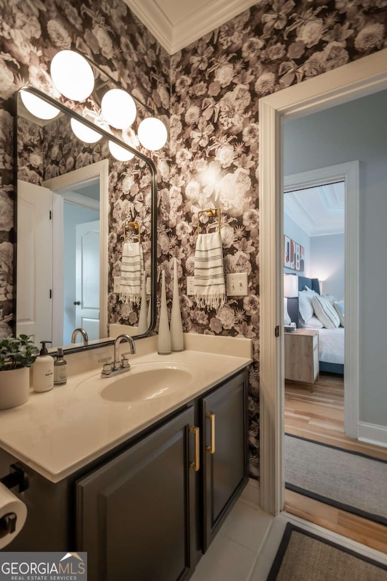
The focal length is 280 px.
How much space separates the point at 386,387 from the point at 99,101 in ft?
8.82

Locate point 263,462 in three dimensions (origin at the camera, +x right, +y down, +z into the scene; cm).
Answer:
(37, 91, 150)

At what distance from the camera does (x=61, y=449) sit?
0.67 meters

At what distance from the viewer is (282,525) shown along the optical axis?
142 centimetres

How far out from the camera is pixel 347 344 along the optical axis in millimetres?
2279

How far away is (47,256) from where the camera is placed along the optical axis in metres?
1.17

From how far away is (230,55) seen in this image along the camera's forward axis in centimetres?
159

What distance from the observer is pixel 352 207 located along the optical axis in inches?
88.7

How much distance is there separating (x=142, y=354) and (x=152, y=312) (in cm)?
27

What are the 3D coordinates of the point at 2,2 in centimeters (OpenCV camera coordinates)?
(-69, -104, 102)

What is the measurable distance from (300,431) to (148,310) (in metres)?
1.64

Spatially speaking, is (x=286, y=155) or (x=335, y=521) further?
(x=286, y=155)

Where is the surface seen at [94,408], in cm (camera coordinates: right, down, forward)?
(-32, 38, 90)

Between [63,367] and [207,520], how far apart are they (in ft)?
2.80

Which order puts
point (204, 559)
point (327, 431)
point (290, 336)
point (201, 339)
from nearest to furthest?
point (204, 559), point (201, 339), point (327, 431), point (290, 336)

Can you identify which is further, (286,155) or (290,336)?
(290,336)

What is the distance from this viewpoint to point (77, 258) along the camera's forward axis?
1.28 m

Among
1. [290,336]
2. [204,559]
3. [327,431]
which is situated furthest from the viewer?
[290,336]

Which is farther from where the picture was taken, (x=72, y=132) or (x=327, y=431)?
(x=327, y=431)

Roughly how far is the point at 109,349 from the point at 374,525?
1.60 meters

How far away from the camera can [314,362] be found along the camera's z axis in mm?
3178

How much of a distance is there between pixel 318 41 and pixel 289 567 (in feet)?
7.77

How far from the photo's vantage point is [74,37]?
126cm
